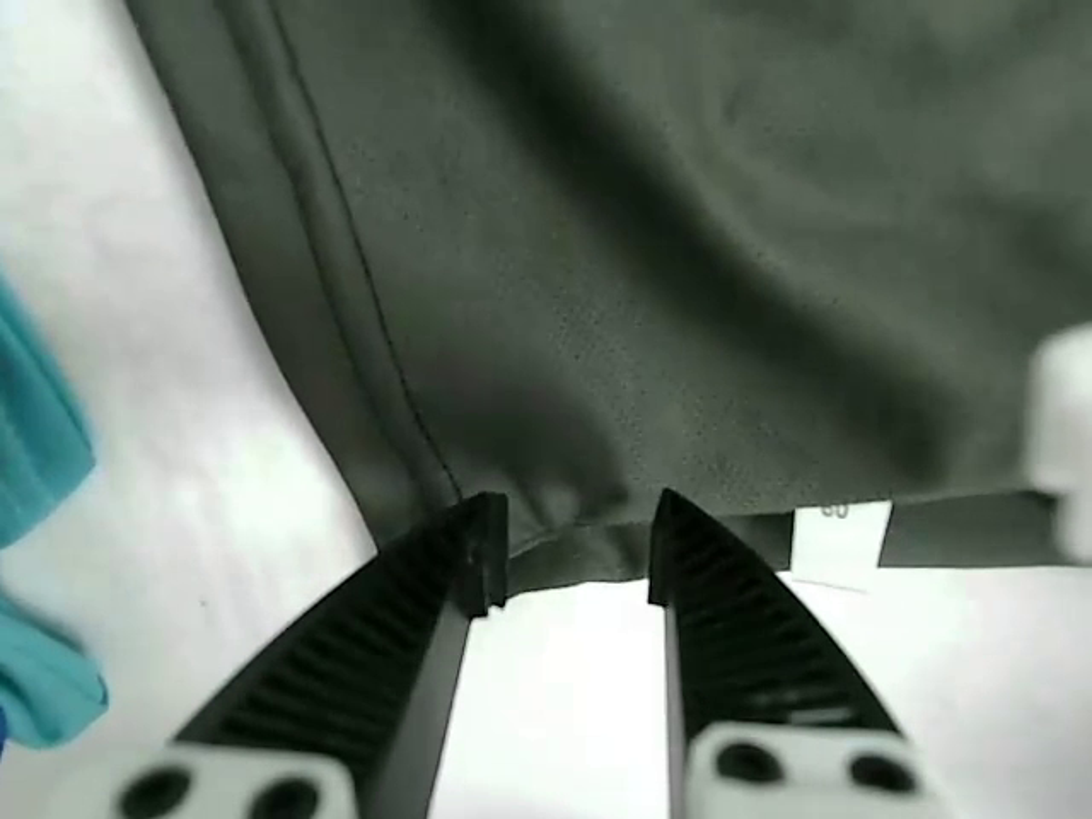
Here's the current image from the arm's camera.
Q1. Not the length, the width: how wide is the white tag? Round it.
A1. 2 centimetres

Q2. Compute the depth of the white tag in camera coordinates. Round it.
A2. 16 centimetres

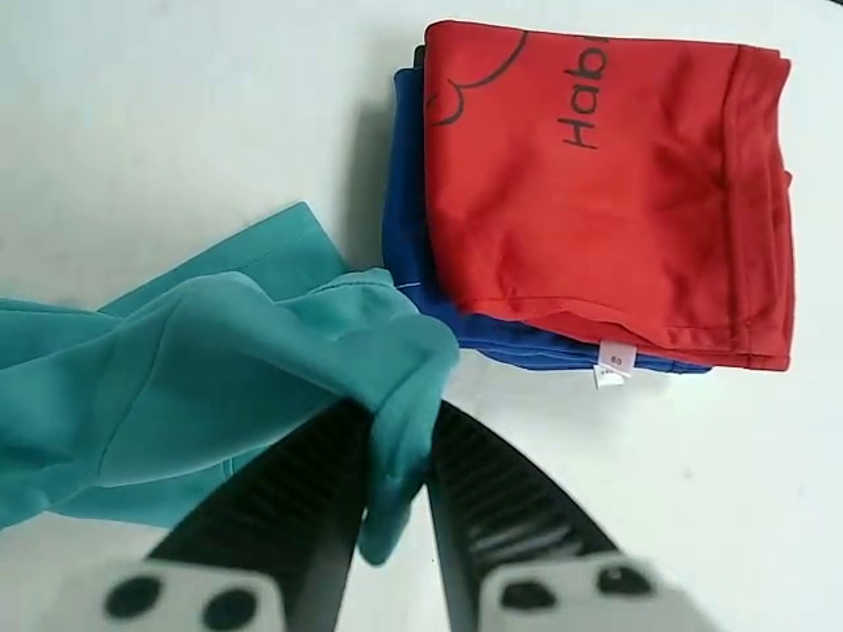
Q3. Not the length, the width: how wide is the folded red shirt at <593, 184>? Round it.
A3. 15 centimetres

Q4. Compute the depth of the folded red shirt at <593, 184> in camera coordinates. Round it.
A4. 25 centimetres

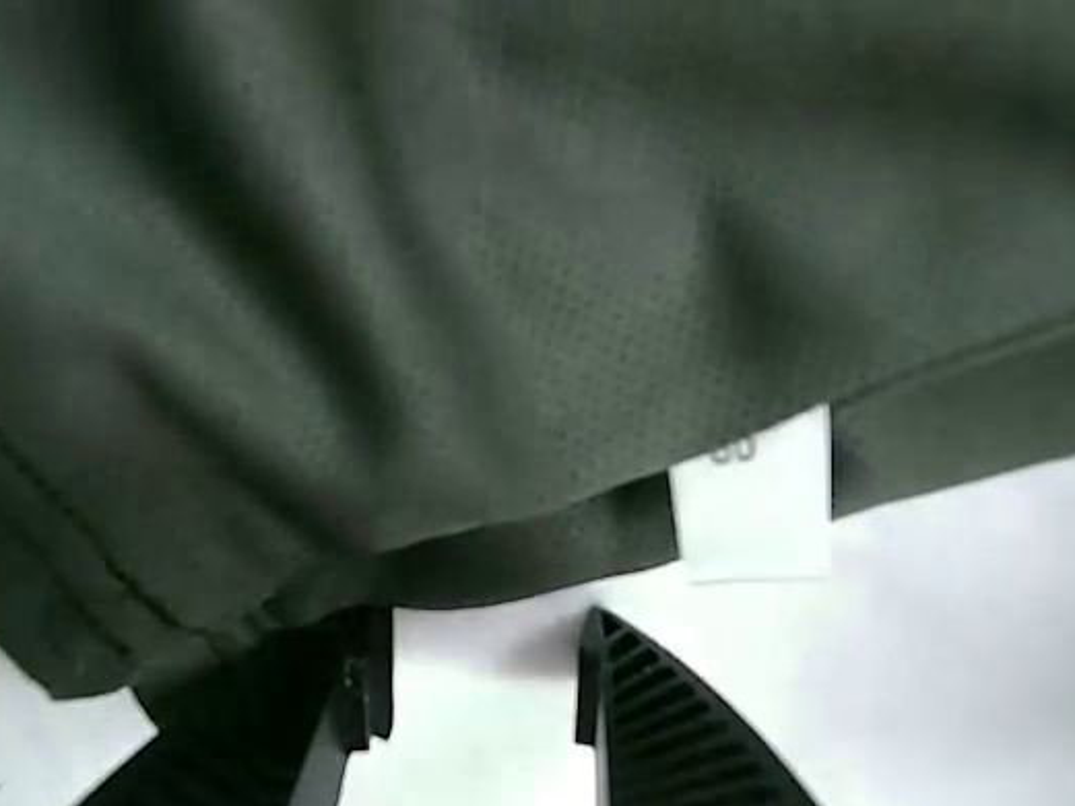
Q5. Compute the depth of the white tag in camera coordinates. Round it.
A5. 11 centimetres

